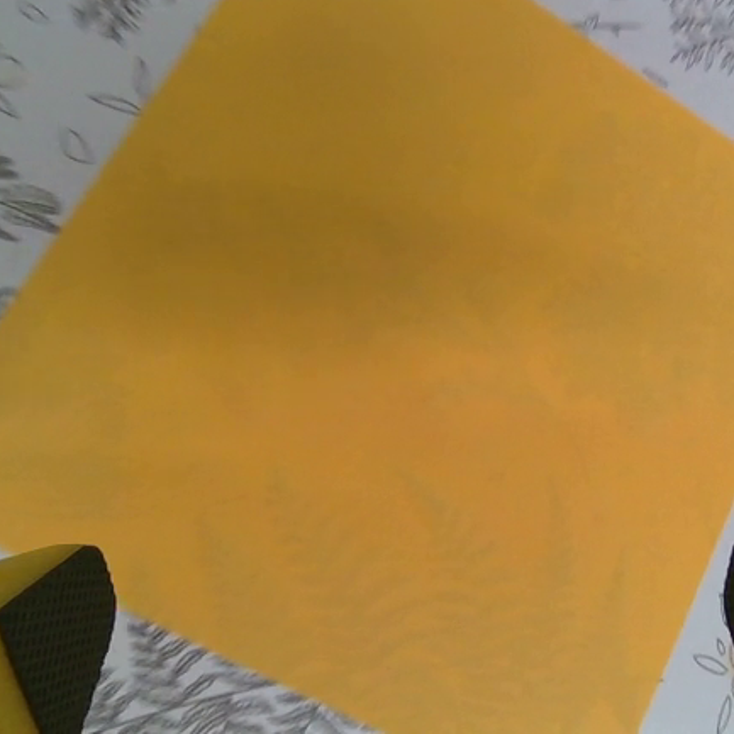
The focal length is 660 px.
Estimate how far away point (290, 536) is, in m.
0.16
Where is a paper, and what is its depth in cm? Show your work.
Position in the image: (361, 353)
Opposite edges: (237, 659), (550, 18)
Apparent size = sqrt((550 - 237)^2 + (659 - 18)^2) = 713 px
True size ≈ 18.6 cm
Depth = focal length * true size / apparent size = 660 * 18.6 / 713 = 17.2 cm
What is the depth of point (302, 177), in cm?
16.5
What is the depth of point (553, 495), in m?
0.17
